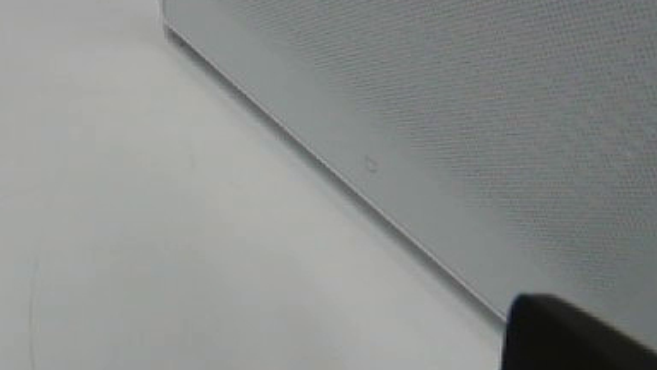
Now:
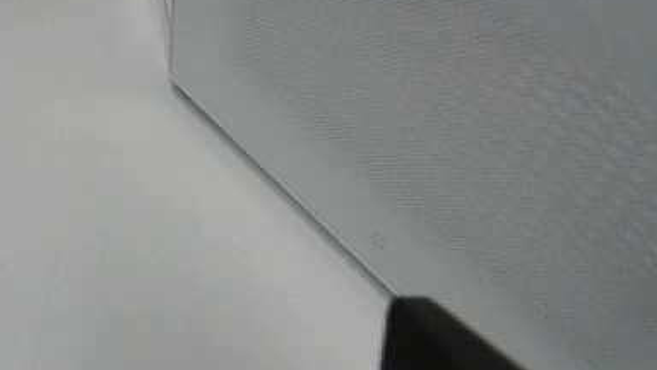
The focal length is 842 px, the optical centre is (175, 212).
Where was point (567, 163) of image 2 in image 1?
[554, 60]
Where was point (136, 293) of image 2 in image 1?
[131, 225]
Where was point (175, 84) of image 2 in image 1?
[170, 29]
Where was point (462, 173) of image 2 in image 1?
[452, 85]
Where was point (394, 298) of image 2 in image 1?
[387, 227]
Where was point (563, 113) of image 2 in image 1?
[549, 9]
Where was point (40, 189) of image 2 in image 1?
[35, 129]
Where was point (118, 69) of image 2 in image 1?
[113, 17]
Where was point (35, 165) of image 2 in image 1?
[30, 107]
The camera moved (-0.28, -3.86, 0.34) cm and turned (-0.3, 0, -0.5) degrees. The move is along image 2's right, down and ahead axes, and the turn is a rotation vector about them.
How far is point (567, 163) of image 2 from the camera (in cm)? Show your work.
In image 1: (554, 60)
Lens distortion: small
Corrected for the turn = (554, 60) rotated by (0.3, 0, 0.5) degrees = (556, 59)
Disparity in y = 59 − 163 = -104 px
Pixels from centre = 59 − 212 = -153 px
Depth = (focal length × move down − pixels from centre × move ahead) ÷ disparity = (842 × (-3.86) − (-153) × 0.34) ÷ (-104) = (-3250.12 − (-52.02)) ÷ (-104) = -3198.1 ÷ (-104) = 30.8 cm
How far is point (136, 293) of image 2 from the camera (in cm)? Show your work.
In image 1: (131, 225)
Lens distortion: small
Corrected for the turn = (131, 225) rotated by (0.3, 0, 0.5) degrees = (131, 220)
Disparity in y = 220 − 293 = -73 px
Pixels from centre = 220 − 212 = 8 px
Depth = (focal length × move down − pixels from centre × move ahead) ÷ disparity = (842 × (-3.86) − 8 × 0.34) ÷ (-73) = (-3250.12 − 2.72) ÷ (-73) = -3252.84 ÷ (-73) = 44.6 cm
